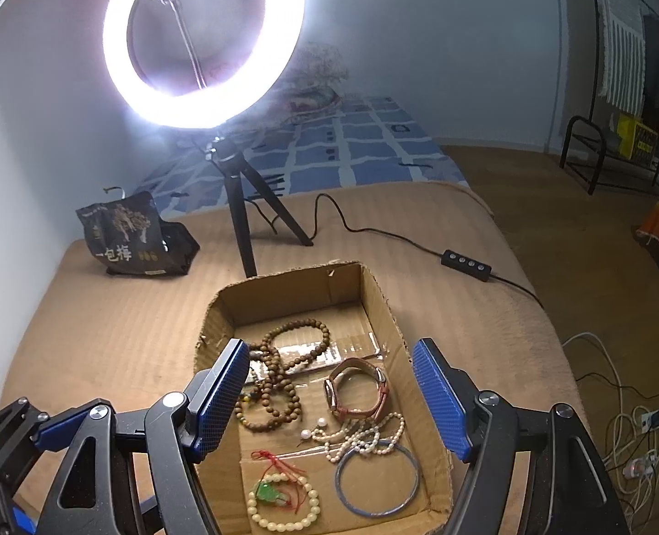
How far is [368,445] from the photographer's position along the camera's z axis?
0.664ft

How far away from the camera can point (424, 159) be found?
63.3 cm

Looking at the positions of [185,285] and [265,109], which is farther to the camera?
[265,109]

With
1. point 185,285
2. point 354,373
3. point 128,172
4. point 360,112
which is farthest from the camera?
point 360,112

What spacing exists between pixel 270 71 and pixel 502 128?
1.760m

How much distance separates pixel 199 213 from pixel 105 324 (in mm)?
302

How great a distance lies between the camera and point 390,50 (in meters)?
1.124

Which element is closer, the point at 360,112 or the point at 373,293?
the point at 373,293

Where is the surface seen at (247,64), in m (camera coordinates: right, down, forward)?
(-0.079, -0.195, 0.211)

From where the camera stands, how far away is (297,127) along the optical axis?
936mm

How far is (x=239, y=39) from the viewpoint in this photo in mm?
194

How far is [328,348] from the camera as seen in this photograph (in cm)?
28.5

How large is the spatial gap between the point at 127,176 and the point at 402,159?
0.900m

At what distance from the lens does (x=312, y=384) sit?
259 millimetres

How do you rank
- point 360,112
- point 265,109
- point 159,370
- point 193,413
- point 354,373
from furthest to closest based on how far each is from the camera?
point 360,112 > point 265,109 > point 159,370 > point 354,373 > point 193,413

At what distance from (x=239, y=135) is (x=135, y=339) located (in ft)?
2.909

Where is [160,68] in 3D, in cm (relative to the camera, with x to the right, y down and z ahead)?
(-19.2, -22.5, 21.6)

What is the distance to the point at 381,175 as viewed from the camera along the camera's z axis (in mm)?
580

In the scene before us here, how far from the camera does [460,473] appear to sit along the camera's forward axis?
7.03 inches

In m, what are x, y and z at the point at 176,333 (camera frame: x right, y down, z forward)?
(-0.203, 0.087, 0.327)

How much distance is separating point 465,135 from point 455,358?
1.645 m

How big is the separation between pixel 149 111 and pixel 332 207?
0.338 metres

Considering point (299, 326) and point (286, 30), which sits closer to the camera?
point (286, 30)
